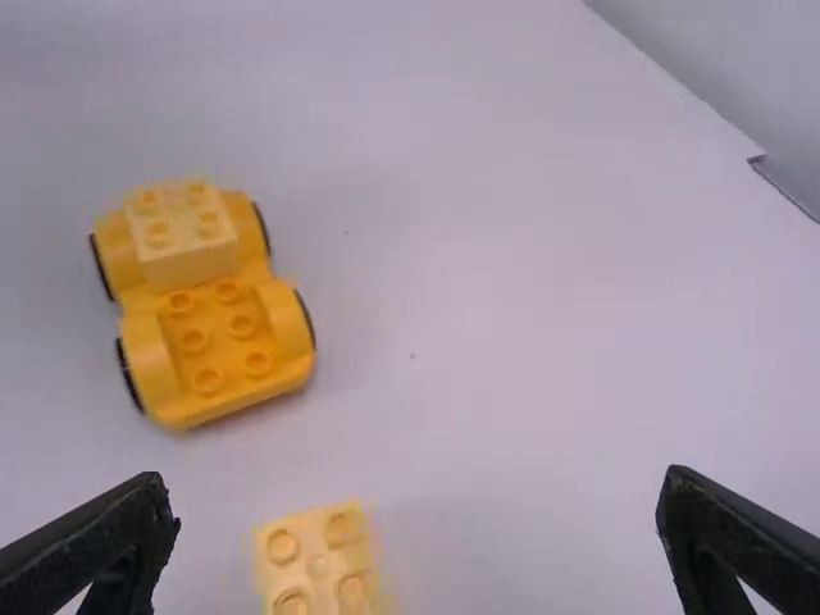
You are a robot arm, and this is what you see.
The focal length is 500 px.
> If this photo were rotated 90 degrees clockwise, would the block @ x=314, y=556 be below or above the yellow brick @ x=186, y=237?
below
> If your gaze crosses the photo side to side and lands on the block @ x=314, y=556 earlier than the yellow brick @ x=186, y=237, which edge is it heading toward, right or left?
left
